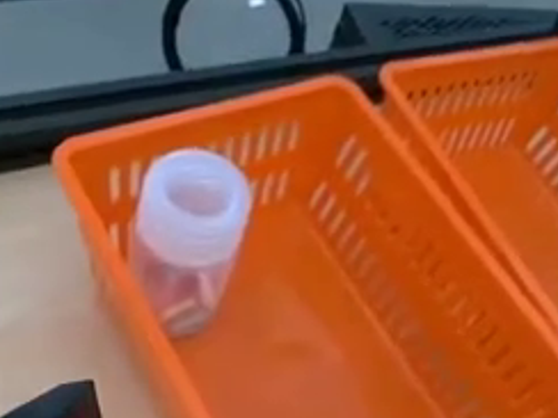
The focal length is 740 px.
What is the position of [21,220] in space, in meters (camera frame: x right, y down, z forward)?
(-0.094, 0.004, 0.270)

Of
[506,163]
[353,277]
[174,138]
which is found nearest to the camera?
[174,138]

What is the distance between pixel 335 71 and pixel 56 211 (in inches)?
5.56

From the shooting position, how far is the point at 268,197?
300 millimetres

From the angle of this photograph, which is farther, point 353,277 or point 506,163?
point 506,163

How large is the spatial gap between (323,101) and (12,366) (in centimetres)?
14.2

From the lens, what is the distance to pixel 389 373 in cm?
27.2

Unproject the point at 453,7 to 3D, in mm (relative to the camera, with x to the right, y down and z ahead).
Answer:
(228, -260, 990)

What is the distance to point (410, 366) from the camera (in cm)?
27.5

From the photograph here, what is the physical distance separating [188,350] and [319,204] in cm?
8.3

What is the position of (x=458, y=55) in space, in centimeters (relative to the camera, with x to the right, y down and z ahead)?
(7.2, -6.0, 30.1)

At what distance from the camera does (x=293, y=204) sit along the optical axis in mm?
306

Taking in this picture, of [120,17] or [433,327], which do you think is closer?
[433,327]

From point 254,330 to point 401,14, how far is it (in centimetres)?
73.8

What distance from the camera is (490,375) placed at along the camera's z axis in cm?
25.4

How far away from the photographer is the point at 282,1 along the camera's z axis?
4.884 ft

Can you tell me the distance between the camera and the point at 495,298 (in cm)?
24.6

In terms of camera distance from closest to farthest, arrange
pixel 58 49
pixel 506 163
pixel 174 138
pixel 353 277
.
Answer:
1. pixel 174 138
2. pixel 353 277
3. pixel 506 163
4. pixel 58 49

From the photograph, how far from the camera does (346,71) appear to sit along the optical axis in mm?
344

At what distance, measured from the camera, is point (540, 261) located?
0.33 meters

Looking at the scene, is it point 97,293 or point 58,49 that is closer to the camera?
point 97,293

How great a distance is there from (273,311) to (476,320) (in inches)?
2.92

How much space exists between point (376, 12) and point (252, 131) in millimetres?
695
